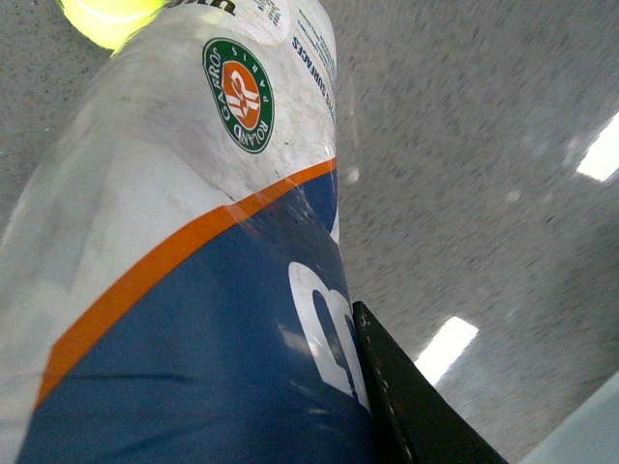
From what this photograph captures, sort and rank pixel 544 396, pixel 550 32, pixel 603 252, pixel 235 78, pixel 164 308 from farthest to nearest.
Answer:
1. pixel 544 396
2. pixel 603 252
3. pixel 550 32
4. pixel 235 78
5. pixel 164 308

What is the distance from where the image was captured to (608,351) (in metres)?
0.31

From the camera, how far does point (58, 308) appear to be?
0.06m

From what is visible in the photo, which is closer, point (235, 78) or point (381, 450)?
point (381, 450)

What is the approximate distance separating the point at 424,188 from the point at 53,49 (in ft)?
1.05

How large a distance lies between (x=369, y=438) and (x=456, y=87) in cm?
26.9

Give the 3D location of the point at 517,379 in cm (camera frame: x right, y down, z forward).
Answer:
(18.0, 12.2, 33.0)

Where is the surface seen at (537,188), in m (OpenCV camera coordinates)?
(0.170, -0.037, 0.286)

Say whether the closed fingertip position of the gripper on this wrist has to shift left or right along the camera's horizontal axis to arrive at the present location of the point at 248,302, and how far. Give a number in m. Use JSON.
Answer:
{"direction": "left", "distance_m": 0.019}

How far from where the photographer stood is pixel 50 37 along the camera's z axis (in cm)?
31.1

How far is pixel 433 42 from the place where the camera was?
10.67 inches

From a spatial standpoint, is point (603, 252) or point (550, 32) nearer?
point (550, 32)

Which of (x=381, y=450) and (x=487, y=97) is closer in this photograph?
(x=381, y=450)

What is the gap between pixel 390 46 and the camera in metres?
0.28

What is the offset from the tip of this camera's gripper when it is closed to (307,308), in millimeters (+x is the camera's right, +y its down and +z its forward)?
(-9, -7, -26)

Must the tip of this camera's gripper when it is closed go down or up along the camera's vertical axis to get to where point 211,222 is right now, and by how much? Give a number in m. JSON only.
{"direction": "up", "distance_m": 0.024}

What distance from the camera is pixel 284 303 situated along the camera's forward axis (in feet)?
0.23

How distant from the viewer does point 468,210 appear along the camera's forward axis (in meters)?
0.30

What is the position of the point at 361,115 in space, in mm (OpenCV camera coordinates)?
(39, -92, 292)

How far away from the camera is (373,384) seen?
2.88 inches

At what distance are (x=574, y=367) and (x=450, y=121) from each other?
23.1 centimetres

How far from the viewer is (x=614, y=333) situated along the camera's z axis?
1.007 ft

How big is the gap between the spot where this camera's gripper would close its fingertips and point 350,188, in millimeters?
216

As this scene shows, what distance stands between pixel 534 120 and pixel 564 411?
0.25 meters

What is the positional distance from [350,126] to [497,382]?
25.2cm

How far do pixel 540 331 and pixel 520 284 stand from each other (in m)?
0.04

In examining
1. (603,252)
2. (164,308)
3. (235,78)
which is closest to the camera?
(164,308)
